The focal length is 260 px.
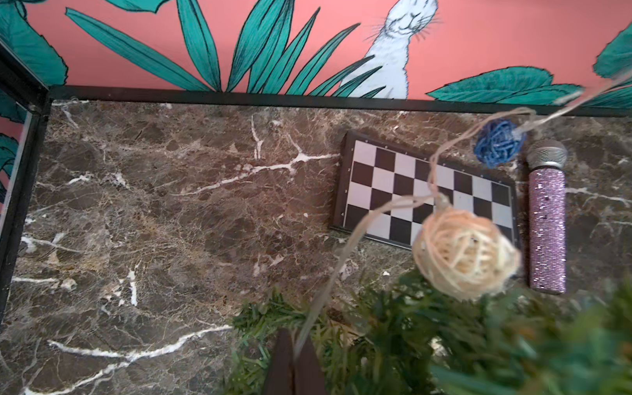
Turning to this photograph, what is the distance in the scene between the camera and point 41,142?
0.322m

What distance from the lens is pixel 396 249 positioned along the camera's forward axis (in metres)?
0.395

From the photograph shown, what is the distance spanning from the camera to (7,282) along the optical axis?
0.275 meters

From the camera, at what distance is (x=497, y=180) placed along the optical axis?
17.36 inches

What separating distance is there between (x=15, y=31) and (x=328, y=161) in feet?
1.398

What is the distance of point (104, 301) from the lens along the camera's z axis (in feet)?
0.944

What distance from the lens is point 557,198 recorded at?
444 millimetres

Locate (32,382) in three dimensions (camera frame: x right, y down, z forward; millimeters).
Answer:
(-299, 184, 252)

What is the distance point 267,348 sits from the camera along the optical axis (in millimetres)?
315

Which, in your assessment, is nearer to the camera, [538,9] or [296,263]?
[296,263]

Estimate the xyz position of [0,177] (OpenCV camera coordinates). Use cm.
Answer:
(-43.6, -2.6, 32.1)

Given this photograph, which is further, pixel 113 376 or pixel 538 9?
pixel 538 9

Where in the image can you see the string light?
[463, 253]

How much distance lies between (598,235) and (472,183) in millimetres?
260

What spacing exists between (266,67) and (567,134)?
0.589 metres

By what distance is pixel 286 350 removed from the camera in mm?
81

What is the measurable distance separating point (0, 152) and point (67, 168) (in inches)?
4.27
